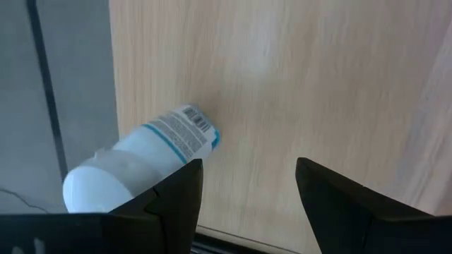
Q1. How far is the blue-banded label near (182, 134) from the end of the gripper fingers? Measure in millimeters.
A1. 45

